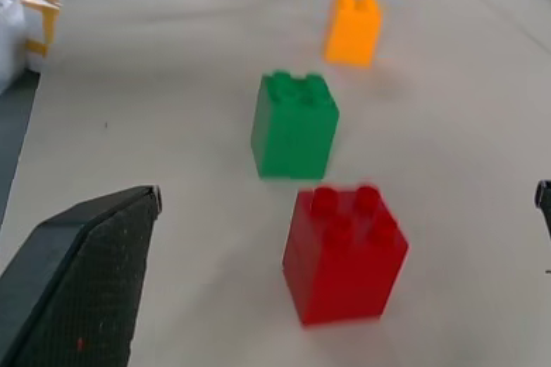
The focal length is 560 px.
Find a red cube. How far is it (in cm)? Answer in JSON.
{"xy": [343, 251], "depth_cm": 17.8}
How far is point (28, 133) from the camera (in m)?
0.248
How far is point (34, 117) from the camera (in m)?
0.257
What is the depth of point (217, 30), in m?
0.375
